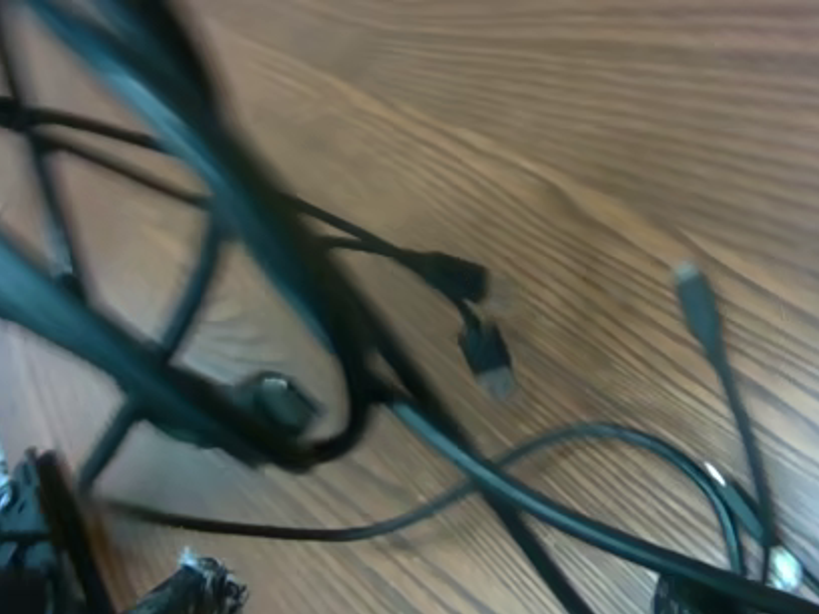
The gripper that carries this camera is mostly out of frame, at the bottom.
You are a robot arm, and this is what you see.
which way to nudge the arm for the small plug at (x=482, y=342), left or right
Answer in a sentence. In this image, the small plug at (x=482, y=342) sits on the gripper's right.
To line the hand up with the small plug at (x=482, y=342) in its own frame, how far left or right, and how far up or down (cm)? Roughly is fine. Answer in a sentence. To center the small plug at (x=482, y=342) on the tool axis, the gripper moves 1 cm right and 5 cm down.
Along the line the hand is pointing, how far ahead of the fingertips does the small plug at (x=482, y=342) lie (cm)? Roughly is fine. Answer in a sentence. The approach-axis offset between the TCP and the small plug at (x=482, y=342) is 21 cm.
